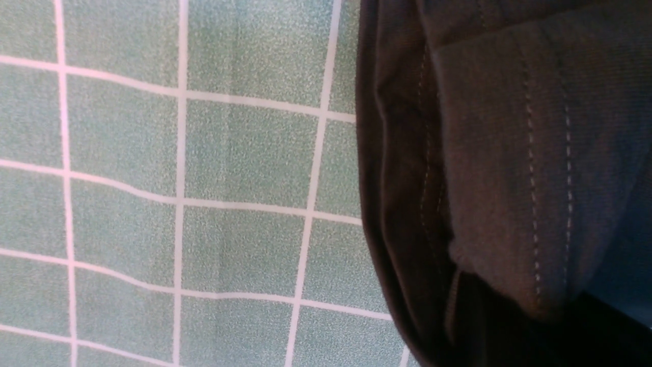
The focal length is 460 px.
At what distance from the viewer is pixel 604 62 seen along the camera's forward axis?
84 millimetres

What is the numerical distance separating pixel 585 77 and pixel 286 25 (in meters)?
0.094

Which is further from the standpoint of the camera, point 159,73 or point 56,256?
point 56,256

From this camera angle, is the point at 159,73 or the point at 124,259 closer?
the point at 159,73

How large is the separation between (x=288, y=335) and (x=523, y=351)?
12.2 centimetres

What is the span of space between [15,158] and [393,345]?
16.3cm

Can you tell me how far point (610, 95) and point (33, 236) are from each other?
0.651 feet

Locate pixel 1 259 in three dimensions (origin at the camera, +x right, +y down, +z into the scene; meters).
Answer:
(-0.133, 0.029, 0.188)

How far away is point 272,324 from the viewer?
0.190m

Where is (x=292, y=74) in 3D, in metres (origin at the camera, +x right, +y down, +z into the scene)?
(-0.012, -0.039, 0.154)

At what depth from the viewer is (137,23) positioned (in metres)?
0.152

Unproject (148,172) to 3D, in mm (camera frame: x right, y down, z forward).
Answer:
(-66, -6, 170)

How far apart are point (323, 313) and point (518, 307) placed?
111mm

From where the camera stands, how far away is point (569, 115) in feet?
0.269

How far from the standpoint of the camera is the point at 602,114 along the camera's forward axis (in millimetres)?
83

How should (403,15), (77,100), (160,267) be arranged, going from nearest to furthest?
(403,15) → (77,100) → (160,267)

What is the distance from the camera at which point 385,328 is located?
0.186 m

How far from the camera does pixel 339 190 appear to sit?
0.548ft

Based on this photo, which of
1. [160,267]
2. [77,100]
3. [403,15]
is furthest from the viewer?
[160,267]

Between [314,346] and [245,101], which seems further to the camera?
[314,346]

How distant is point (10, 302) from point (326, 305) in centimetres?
13.4

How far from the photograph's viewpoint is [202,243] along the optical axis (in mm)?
179

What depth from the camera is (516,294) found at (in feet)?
0.277
